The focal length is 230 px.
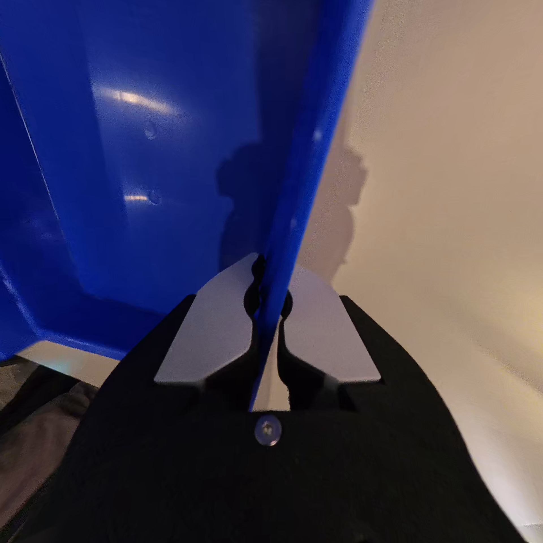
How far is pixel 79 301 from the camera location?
8.53 inches

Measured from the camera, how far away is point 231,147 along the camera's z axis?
0.14m

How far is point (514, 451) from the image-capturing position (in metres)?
0.27

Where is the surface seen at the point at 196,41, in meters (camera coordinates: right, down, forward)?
(-0.038, -0.118, 0.117)

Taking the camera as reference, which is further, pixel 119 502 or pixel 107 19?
pixel 107 19

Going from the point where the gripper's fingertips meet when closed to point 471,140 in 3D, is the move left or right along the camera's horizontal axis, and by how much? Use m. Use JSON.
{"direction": "right", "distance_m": 0.111}

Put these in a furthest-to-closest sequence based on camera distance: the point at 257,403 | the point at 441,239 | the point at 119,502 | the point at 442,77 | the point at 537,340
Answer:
1. the point at 257,403
2. the point at 537,340
3. the point at 441,239
4. the point at 442,77
5. the point at 119,502

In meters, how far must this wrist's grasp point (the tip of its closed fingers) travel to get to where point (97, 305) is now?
0.19

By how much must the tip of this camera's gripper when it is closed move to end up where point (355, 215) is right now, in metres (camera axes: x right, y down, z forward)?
(0.059, -0.032, 0.012)

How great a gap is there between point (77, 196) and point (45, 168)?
26 mm

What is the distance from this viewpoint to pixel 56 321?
0.20 metres

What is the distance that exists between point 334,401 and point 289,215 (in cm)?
5.9

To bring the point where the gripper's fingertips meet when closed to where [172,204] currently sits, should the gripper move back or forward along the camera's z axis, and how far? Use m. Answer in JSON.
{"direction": "forward", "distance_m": 0.020}

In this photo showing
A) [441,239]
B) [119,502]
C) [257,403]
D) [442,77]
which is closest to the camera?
[119,502]

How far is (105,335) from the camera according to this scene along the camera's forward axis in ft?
0.68

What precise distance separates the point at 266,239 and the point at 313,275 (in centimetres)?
6.7

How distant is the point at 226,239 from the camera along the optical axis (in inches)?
6.78

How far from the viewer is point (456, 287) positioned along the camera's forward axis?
0.17m

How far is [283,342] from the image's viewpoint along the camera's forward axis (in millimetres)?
75

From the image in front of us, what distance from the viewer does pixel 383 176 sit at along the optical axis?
0.14 m

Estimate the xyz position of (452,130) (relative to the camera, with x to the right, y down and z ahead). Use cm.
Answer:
(9.9, -7.7, 12.4)

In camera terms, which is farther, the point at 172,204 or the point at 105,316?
the point at 105,316

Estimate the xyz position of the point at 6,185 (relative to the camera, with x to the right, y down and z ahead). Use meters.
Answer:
(-0.177, -0.057, 0.152)

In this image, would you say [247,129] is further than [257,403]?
No

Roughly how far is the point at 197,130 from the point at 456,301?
223mm

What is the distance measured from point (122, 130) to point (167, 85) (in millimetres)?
42

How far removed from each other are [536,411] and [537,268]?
0.601 ft
